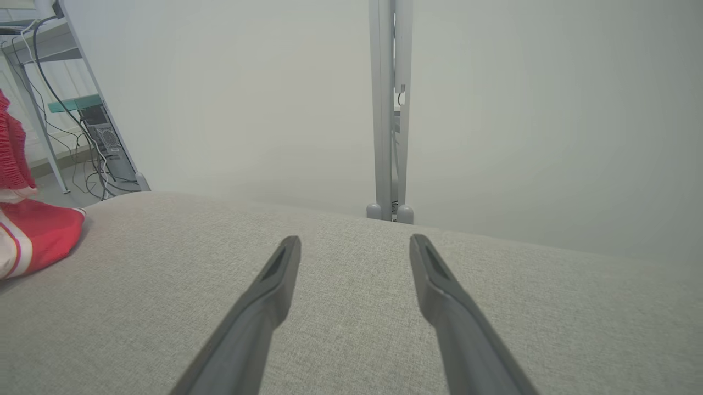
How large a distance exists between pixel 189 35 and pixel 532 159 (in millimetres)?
795

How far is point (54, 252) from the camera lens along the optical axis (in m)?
0.318

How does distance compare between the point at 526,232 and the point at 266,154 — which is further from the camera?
the point at 266,154

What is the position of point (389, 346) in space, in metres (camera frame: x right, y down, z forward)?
(0.027, 0.091, 0.196)

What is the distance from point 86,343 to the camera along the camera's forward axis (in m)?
0.213

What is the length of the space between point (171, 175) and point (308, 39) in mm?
722

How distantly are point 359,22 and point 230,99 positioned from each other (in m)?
0.375

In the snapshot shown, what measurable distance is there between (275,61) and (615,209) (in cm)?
72.1

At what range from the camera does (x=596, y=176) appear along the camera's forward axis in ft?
1.506

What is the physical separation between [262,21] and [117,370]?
625mm

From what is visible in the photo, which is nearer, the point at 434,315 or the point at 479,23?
the point at 434,315

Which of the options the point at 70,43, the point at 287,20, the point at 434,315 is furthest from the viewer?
the point at 70,43

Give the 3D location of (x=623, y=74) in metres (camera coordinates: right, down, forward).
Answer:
(0.401, -0.217, 0.378)

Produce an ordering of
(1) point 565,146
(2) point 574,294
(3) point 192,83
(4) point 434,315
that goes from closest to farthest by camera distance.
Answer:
(4) point 434,315 < (2) point 574,294 < (1) point 565,146 < (3) point 192,83

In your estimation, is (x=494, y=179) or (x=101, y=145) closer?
(x=494, y=179)

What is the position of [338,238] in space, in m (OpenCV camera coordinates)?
(-0.016, 0.021, 0.328)

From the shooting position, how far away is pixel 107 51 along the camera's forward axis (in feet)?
2.487

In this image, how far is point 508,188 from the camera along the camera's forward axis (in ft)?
1.737

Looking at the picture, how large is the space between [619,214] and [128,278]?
74.3cm

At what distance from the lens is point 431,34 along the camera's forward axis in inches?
17.81

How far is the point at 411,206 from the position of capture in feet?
2.108

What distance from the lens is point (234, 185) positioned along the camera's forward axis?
839mm

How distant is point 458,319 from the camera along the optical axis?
0.232 feet
